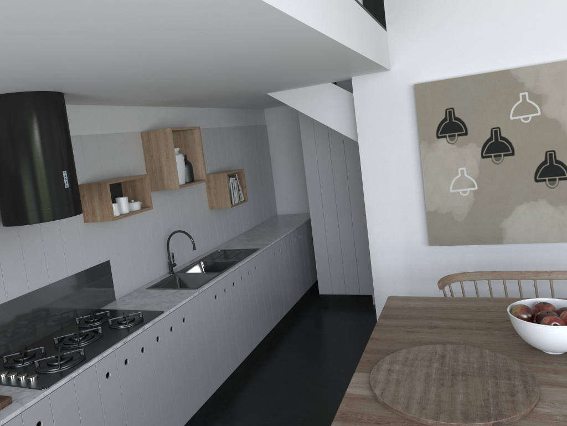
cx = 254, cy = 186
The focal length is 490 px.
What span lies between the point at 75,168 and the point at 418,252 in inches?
102

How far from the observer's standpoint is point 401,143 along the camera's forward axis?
3747mm

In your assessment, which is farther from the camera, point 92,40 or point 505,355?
point 505,355

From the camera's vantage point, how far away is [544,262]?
3.47m

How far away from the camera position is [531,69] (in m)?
3.29

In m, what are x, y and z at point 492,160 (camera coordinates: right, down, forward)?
(1.68, -0.19, 3.46)

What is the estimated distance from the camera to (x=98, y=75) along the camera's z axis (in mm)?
2290

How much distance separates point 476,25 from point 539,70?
20.5 inches

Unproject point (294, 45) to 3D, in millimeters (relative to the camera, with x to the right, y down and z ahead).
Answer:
(172, -628, 2184)

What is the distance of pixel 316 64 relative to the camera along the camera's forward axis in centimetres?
288

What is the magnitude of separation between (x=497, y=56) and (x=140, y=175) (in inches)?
104

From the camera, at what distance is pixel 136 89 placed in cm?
295

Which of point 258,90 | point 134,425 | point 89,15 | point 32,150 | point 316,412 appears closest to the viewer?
point 89,15

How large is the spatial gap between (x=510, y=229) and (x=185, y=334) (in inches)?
94.0

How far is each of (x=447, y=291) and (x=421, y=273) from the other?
22 cm

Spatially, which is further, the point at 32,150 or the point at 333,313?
the point at 333,313

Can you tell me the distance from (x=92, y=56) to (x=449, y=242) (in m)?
2.88

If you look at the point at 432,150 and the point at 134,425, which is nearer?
the point at 134,425

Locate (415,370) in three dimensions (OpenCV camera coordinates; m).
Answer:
(0.64, 0.73, 1.95)

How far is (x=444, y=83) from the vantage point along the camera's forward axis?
3.51 meters

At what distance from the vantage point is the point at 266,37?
1941mm

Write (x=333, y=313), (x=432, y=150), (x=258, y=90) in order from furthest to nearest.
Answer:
1. (x=333, y=313)
2. (x=258, y=90)
3. (x=432, y=150)

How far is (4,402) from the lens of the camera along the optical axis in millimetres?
2124
